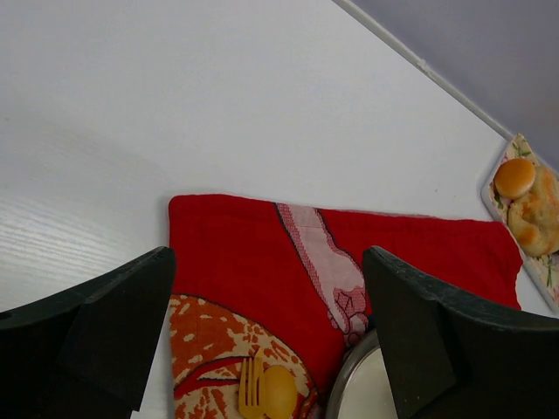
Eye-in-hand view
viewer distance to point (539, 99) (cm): 60
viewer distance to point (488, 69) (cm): 56
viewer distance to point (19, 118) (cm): 26
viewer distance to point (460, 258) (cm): 48
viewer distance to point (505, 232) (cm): 55
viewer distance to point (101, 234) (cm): 27
